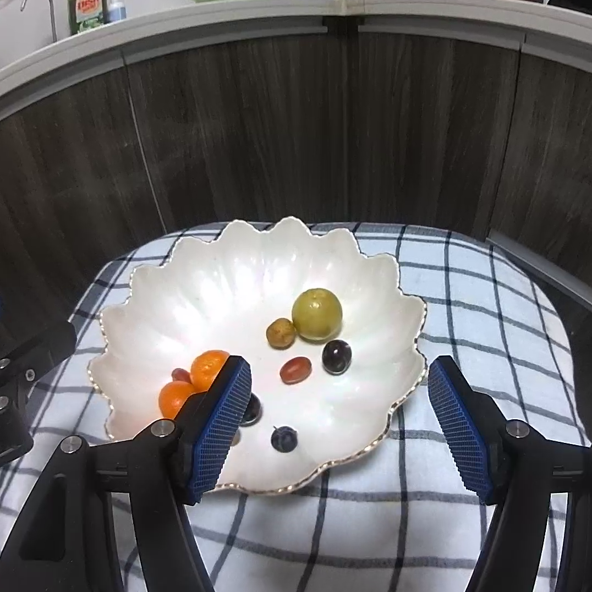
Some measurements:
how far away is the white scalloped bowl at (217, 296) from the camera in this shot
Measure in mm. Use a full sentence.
From where the picture was taken, the white scalloped bowl at (217, 296) is about 346 mm away.
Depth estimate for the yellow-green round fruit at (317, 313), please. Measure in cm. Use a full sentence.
The camera is separated from the yellow-green round fruit at (317, 313) by 29.4 cm.
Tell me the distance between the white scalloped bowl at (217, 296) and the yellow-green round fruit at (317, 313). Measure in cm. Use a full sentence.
distance from the white scalloped bowl at (217, 296) to the yellow-green round fruit at (317, 313) is roughly 12.4 cm
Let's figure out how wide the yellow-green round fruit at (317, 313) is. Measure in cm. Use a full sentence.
Width-wise, the yellow-green round fruit at (317, 313) comes in at 4.5 cm.
